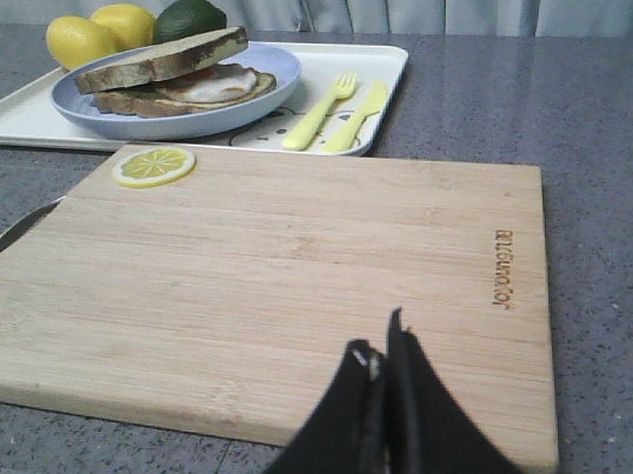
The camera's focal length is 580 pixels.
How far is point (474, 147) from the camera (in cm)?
48.2
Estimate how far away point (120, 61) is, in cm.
51.5
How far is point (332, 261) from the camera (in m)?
0.339
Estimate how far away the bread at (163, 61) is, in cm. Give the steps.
Real size ≈ 16.0 cm
Edges: (76, 84), (247, 40)
Size in the image = √((247 - 76)² + (84 - 40)²) = 177 px
Distance = focal length × real size / size in the image = 580 × 16.0 / 177 = 52.4 cm
